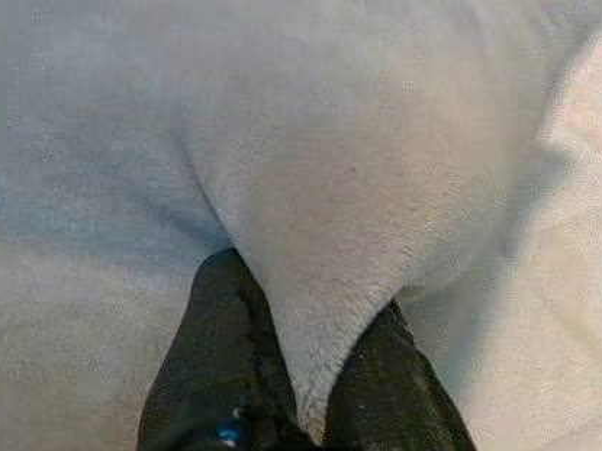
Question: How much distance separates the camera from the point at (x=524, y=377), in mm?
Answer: 255 mm.

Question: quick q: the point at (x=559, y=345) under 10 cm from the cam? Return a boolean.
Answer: False

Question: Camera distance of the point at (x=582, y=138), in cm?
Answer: 36.0 cm.

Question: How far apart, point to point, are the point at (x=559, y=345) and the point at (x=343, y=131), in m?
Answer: 0.215 m.

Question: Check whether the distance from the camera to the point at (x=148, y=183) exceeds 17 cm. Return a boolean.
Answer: False

